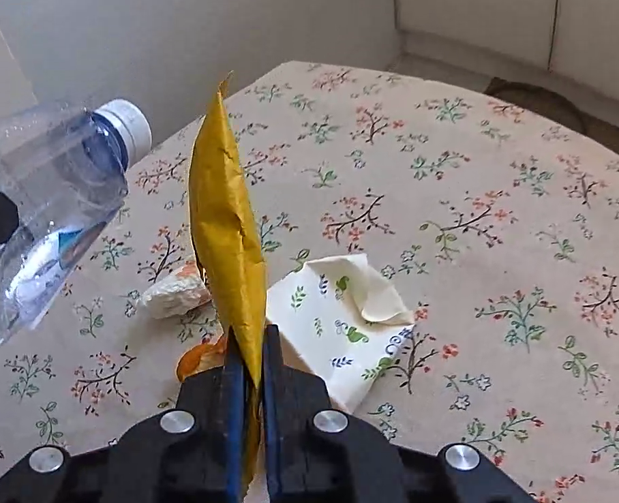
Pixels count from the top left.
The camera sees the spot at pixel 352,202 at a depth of 326 millimetres.
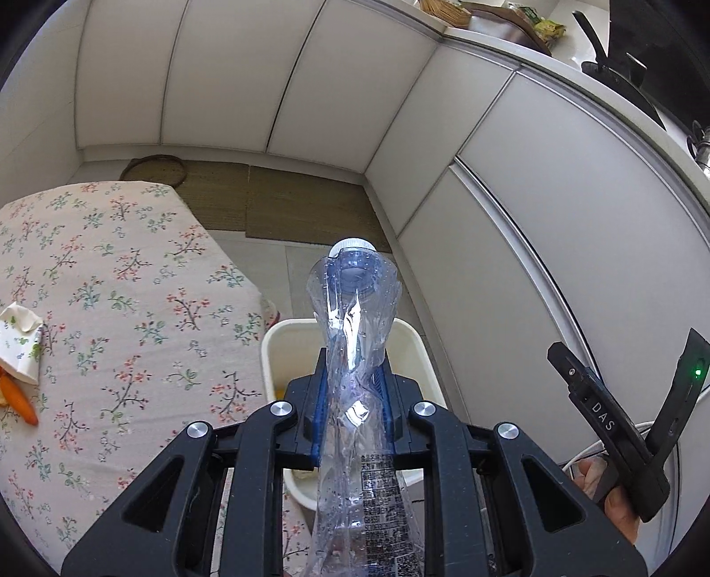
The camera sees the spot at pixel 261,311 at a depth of 329 millimetres.
